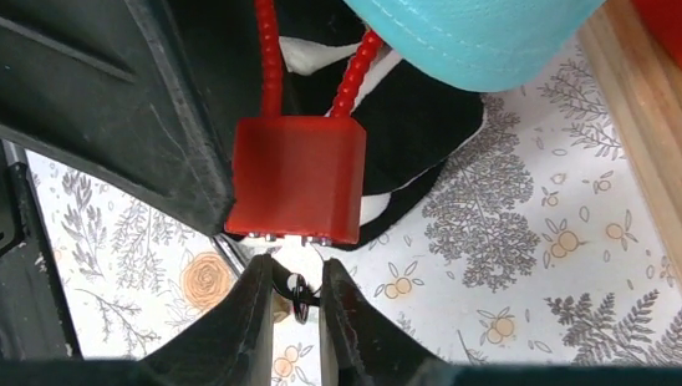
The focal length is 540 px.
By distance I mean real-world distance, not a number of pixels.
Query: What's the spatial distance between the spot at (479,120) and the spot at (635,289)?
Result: 5.0 inches
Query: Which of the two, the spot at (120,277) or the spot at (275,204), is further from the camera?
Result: The spot at (120,277)
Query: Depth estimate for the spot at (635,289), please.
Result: 11.6 inches
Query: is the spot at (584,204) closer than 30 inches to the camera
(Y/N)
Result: Y
